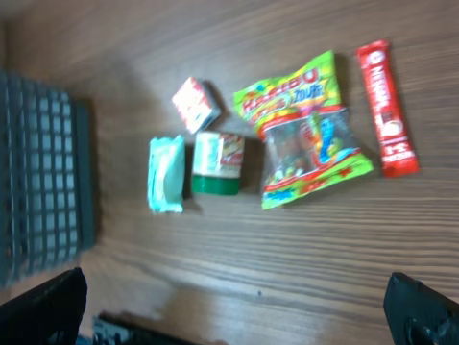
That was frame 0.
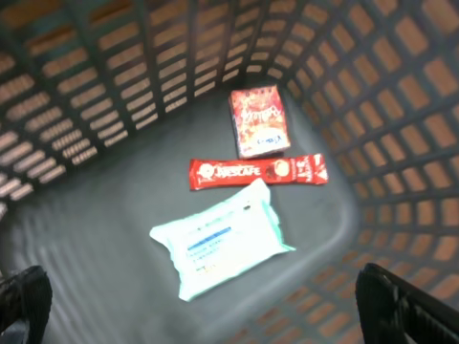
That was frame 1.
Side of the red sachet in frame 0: right.
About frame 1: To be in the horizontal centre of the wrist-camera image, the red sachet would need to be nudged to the left.
